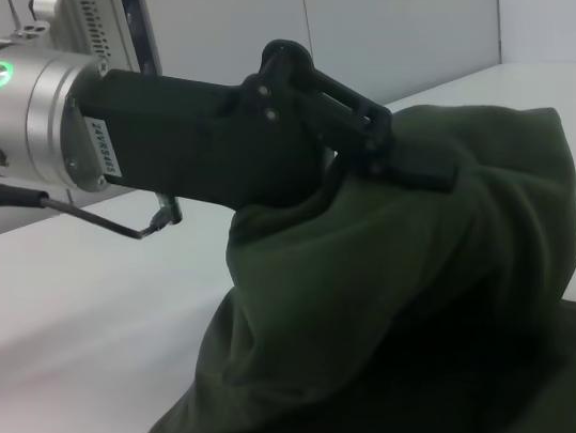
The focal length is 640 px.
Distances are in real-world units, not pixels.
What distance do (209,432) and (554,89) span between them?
0.79 m

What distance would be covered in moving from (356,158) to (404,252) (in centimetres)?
4.6

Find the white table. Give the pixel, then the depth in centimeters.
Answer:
(52, 318), 52.4 centimeters

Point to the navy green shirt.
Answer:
[427,309]

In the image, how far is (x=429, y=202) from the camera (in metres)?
0.28

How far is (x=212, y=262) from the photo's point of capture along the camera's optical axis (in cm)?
57.1

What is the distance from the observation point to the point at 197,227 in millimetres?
664

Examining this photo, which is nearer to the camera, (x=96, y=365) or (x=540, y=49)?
(x=96, y=365)

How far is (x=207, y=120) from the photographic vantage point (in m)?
0.29

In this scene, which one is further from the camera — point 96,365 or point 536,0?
point 536,0

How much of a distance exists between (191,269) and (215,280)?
0.04m

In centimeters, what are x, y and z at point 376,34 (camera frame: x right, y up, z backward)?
(14.0, 28.7, -101.6)

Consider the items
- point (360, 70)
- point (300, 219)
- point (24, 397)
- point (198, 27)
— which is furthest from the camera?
point (360, 70)

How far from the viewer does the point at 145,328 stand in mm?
478

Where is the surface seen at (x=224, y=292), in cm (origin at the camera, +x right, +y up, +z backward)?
(-4.9, -6.0, -51.0)

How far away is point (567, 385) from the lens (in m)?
0.33

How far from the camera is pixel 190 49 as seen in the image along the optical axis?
844 mm

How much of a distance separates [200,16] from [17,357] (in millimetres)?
519

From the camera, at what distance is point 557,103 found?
857 mm
